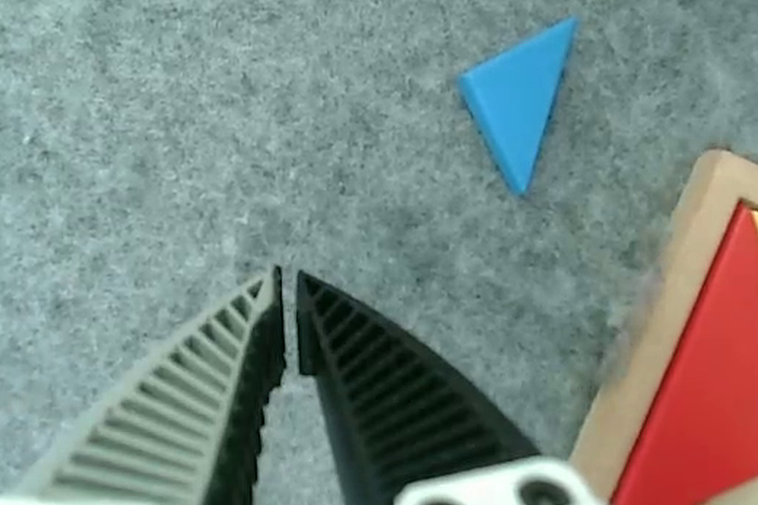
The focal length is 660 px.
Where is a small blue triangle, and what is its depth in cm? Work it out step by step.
Location: (522, 116)
Edge pixels: (458, 80), (552, 108)
Size in pixels = sqrt((552 - 458)^2 + (108 - 80)^2) = 98 px
Real size: about 2.5 cm
Distance = focal length * real size / size in pixels = 660 * 2.5 / 98 = 16.8 cm
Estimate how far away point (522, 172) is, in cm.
17.1
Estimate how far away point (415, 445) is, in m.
0.09
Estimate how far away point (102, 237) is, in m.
0.17
